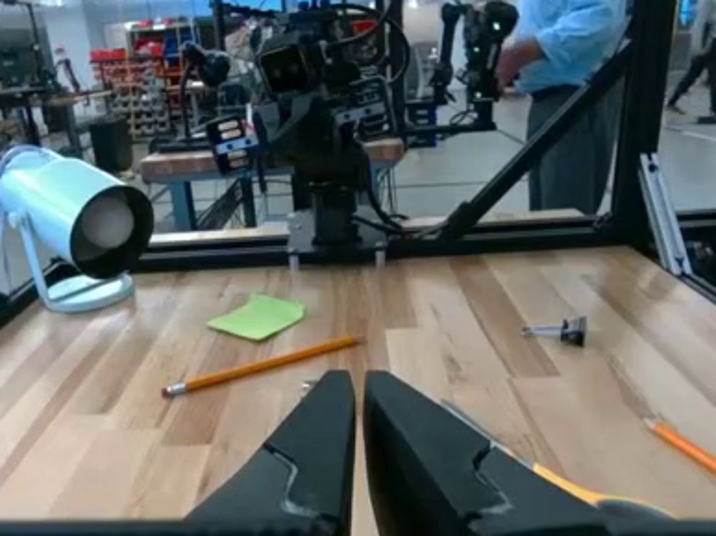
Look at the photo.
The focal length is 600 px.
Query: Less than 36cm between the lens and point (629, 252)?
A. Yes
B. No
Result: B
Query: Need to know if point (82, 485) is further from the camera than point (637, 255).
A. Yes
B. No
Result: B
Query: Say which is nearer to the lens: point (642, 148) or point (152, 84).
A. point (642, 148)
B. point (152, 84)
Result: A
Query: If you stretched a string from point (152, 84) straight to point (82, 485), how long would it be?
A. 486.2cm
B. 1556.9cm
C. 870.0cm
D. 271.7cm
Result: A
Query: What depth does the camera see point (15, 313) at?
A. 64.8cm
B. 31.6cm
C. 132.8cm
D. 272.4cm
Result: A
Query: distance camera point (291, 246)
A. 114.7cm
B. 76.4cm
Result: B
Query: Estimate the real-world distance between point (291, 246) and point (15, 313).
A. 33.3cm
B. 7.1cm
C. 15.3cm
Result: A
